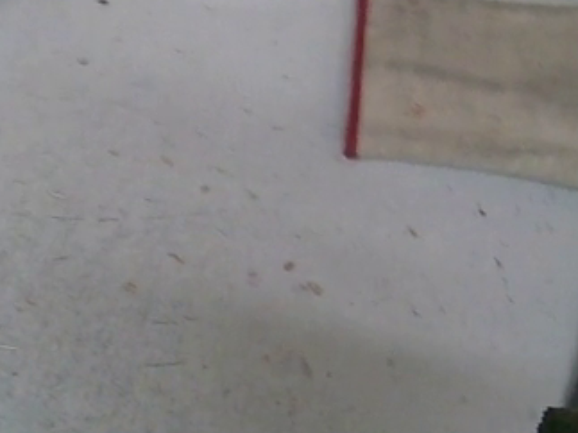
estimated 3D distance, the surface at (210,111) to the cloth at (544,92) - 161 millimeters
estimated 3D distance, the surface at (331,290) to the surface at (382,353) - 33 millimeters
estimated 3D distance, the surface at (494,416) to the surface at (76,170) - 205 millimeters
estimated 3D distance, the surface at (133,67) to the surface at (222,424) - 191 millimeters
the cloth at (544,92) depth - 355 millimeters
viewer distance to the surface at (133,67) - 355 millimeters
